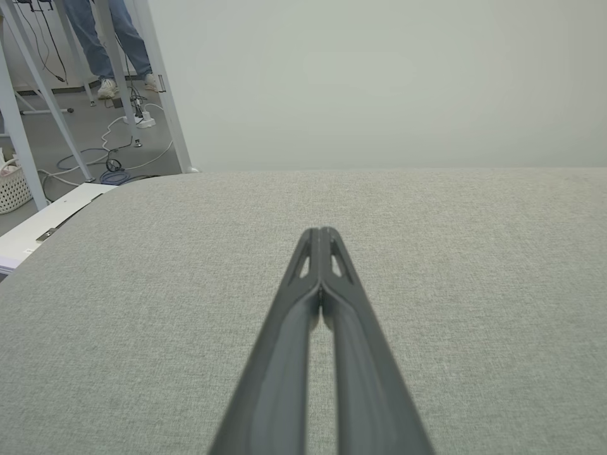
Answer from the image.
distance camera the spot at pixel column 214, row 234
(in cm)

I'd say 34.4 centimeters.

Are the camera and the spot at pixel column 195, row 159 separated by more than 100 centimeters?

No.

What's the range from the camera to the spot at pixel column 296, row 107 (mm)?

Maybe 651 millimeters.

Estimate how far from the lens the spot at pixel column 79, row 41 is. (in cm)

Somewhere near 213.2 centimeters.

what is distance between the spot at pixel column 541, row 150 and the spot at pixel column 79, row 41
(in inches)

I get 112.6 inches.

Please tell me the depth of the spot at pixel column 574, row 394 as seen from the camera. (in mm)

About 195 millimeters.

